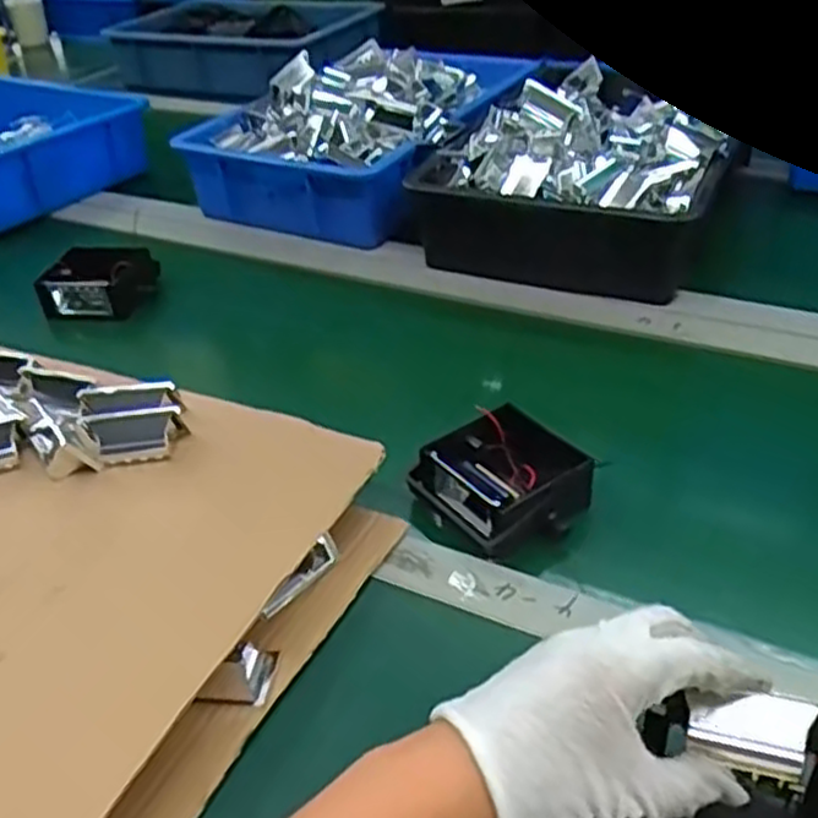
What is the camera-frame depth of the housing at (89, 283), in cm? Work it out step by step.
Edges: (34, 282), (157, 284)
Real span parallel to the image plane: about 12.4 cm
Span in pixels = sqrt((157 - 34)^2 + (284 - 282)^2) = 123 px
Focal length: about 860 px
Depth = focal length * real span / span in pixels = 860 * 12.4 / 123 = 86.7 cm
